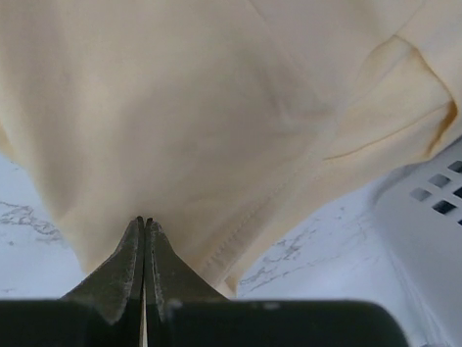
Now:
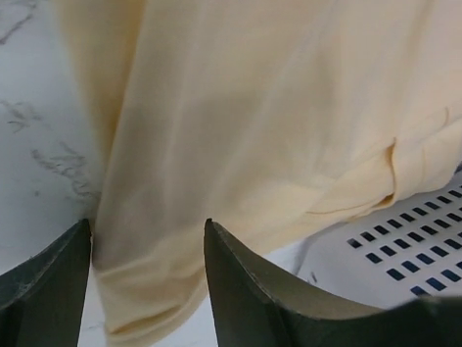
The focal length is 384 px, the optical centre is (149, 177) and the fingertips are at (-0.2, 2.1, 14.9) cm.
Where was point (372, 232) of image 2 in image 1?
[446, 173]
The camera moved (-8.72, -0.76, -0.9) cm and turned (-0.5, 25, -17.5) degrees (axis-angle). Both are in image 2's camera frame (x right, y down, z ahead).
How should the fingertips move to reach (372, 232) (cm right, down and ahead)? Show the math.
Match in image 1: (446, 173)
Lens distortion: small
Without the rotation = (446, 173) rotated by (0.5, -25, 17.5) degrees = (228, 221)
Shift in x = 228 - 372 = -144 px
Pixels from centre = 228 - 149 = 79 px
Depth = (focal length × move right - pixels from centre × move ahead) / shift = (384 × (-8.72) - 79 × (-0.9)) / (-144) = (-3348.48 - (-71.1)) / (-144) = -3277.38 / (-144) = 22.8 cm
Right of the camera ≈ 13.4 cm
Down from the camera ≈ 3.3 cm
From the fingertips = (right, down, depth) - fingertips = (13.4, 3.3, 22.8) - (-0.2, 2.1, 14.9) = (13.6, 1.2, 7.9) cm
If I closed now, would that point be between the fingertips? no
